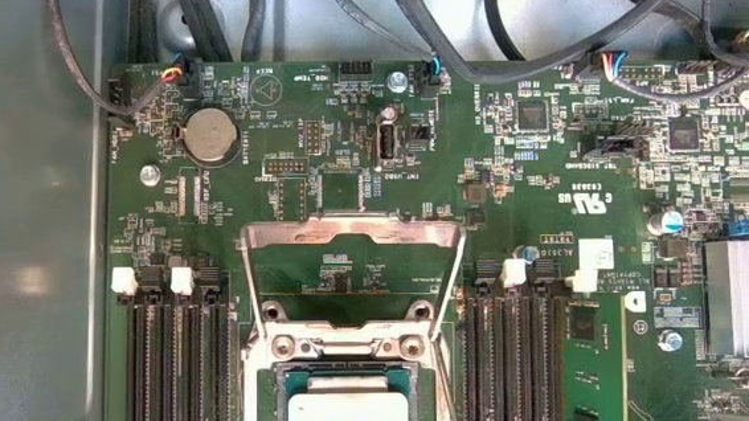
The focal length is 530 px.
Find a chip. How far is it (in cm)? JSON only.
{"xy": [683, 126], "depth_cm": 19.9}
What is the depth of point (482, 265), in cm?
19.0
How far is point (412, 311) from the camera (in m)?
0.194
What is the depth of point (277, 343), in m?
0.189
